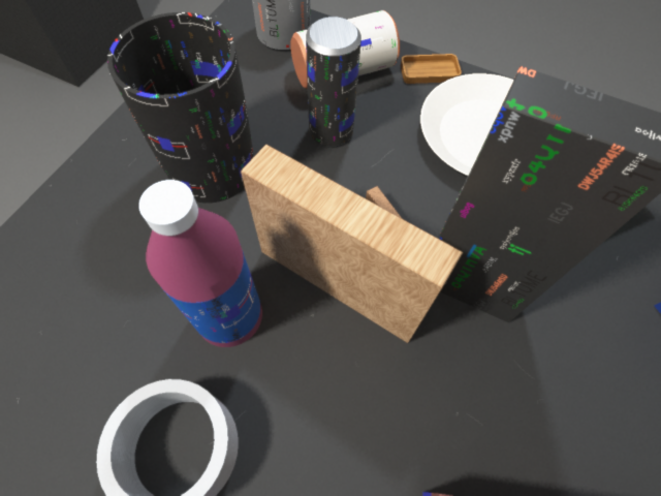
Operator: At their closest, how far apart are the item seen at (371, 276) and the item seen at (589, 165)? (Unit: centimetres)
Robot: 2.8 centimeters.
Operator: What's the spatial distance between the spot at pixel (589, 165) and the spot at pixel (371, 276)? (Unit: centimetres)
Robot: 16.7 centimeters.
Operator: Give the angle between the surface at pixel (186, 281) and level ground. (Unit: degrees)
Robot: 65°.
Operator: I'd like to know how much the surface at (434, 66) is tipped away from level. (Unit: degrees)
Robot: 0°.
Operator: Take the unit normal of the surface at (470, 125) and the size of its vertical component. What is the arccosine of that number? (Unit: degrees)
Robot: 0°.
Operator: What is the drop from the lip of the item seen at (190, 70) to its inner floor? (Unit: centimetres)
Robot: 15.0 centimeters.
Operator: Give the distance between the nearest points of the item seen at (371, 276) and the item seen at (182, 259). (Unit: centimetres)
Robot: 3.9 centimeters.
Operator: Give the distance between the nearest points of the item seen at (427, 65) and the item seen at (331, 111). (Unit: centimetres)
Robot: 10.1 centimeters.
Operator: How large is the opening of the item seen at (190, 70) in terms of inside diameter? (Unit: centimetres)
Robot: 9.7 centimeters.
